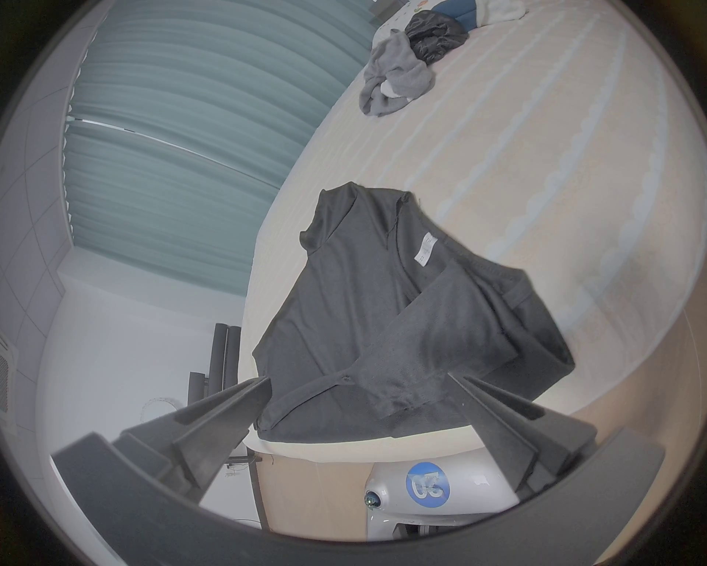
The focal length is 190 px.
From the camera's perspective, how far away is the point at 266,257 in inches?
33.74

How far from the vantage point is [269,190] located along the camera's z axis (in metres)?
1.521

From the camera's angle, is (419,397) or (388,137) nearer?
(419,397)

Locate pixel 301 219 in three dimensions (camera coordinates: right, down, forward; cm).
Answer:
(-15.7, -19.5, 56.2)

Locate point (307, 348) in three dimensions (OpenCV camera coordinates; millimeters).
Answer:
(-80, 116, 326)

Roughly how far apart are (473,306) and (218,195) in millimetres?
1993

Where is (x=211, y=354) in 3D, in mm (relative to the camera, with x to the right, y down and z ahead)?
(-1592, 799, 1764)

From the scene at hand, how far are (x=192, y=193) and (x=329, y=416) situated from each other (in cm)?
202.2

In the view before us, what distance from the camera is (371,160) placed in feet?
1.107

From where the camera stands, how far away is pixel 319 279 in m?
0.355

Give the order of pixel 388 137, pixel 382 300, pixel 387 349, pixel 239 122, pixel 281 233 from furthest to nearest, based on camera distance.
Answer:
pixel 239 122 → pixel 281 233 → pixel 388 137 → pixel 382 300 → pixel 387 349

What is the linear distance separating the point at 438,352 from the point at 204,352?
8.275 feet

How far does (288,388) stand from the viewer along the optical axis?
35.1 cm

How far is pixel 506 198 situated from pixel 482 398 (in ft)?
0.564

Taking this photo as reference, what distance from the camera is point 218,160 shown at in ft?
3.887

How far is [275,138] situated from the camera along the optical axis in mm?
1207

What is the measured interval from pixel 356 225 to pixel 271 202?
5.403 feet

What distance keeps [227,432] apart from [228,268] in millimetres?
2526

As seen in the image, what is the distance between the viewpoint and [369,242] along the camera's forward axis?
270 millimetres

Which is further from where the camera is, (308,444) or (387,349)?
(308,444)

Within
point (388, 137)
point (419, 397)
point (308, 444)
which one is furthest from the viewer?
point (388, 137)

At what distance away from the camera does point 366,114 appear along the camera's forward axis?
16.55 inches

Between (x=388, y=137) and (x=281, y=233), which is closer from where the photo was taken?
(x=388, y=137)
